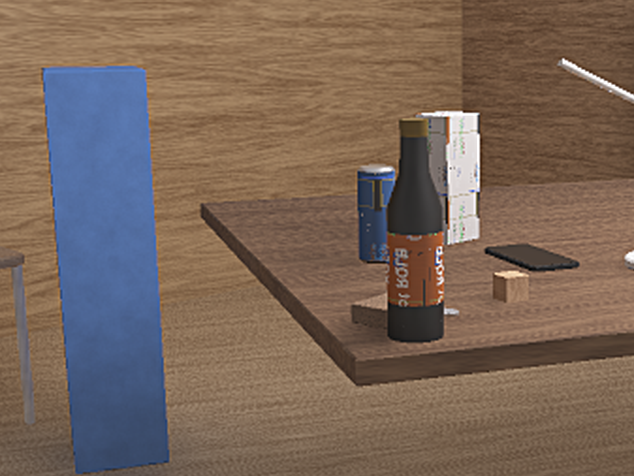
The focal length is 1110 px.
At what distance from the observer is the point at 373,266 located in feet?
5.086

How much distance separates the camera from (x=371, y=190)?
5.069 feet

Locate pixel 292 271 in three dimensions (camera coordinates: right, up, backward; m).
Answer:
(-0.033, -0.046, -1.528)

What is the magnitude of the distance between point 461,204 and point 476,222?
0.049 meters

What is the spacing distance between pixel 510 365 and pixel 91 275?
162.4cm

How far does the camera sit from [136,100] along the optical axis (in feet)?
8.426

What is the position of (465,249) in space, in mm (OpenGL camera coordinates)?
(222, -16, -1653)

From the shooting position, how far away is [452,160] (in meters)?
1.673

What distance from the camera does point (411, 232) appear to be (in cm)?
114.0

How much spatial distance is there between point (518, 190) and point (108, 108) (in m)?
0.947

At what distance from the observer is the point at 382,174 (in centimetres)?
154.1

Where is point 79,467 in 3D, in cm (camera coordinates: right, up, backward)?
(-55.8, -54.3, -268.1)

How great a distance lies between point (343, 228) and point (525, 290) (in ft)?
1.879

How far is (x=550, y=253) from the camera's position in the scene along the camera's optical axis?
1.567 meters

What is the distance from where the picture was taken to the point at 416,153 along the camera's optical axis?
113.9 centimetres

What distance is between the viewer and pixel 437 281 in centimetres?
115.7
